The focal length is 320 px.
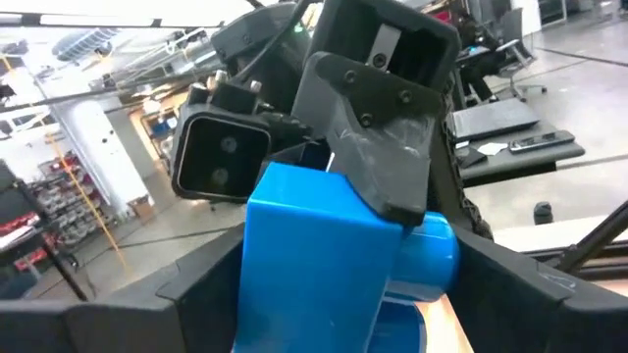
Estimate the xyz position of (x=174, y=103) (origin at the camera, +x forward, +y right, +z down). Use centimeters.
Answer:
(552.0, -249.0, -132.8)

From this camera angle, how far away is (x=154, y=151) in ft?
18.233

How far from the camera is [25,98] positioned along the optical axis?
14.661 ft

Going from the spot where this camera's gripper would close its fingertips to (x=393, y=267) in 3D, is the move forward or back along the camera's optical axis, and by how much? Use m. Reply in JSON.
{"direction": "back", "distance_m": 0.023}

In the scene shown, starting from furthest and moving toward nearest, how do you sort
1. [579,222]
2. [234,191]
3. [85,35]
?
[85,35]
[579,222]
[234,191]

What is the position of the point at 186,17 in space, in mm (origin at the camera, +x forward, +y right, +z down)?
(3446, -1421, -1776)

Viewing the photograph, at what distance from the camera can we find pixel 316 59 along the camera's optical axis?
0.126 metres

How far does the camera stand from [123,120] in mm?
5258

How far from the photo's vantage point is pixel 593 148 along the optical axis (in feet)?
8.065

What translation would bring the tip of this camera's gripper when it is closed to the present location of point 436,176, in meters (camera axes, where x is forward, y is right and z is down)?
(0.430, 0.193, -0.023)

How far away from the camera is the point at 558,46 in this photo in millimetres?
4940

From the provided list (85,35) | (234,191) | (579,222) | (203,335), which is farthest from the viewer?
(85,35)

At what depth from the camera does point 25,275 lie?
288.8 cm

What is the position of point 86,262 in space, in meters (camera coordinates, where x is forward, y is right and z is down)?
(4.414, -3.230, 1.164)

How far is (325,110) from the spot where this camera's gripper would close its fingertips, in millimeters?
49

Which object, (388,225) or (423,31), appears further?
(423,31)

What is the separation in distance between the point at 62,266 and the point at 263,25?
337.6 centimetres

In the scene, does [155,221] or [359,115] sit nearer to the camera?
[359,115]

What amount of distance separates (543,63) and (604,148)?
2.872 m

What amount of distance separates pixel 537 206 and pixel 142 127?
5703mm

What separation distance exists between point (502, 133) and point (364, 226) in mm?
1162

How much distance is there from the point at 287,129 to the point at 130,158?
597.5 cm

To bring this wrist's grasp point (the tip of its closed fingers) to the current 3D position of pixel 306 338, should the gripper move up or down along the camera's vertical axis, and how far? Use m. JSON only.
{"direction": "down", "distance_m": 0.024}

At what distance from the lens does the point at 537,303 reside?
6.2 cm

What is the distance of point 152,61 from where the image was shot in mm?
5200

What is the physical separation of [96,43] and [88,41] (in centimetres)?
8.8

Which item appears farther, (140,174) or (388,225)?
(140,174)
